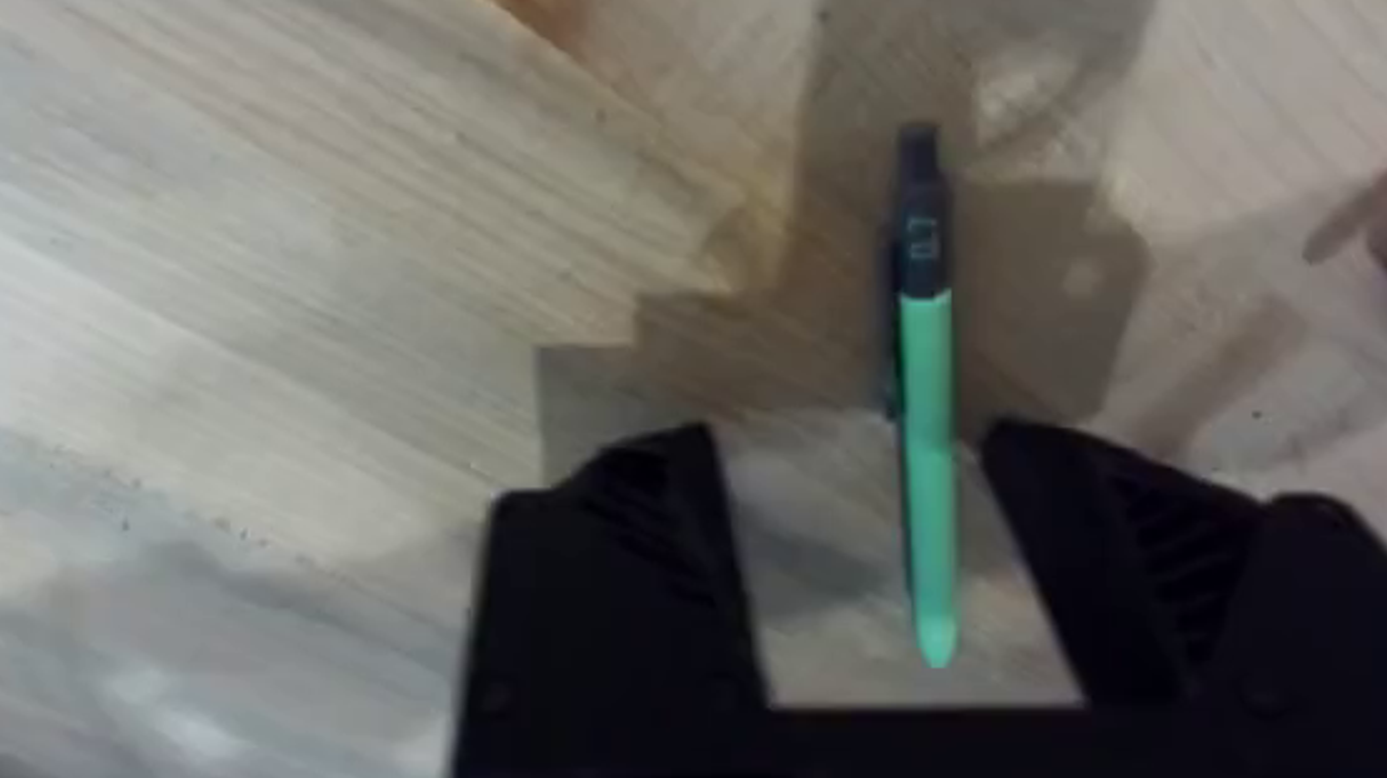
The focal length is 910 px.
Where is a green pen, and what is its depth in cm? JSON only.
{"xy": [925, 441], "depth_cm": 19.7}
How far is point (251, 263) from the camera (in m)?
0.181
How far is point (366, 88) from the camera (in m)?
0.164
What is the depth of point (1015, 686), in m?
0.255
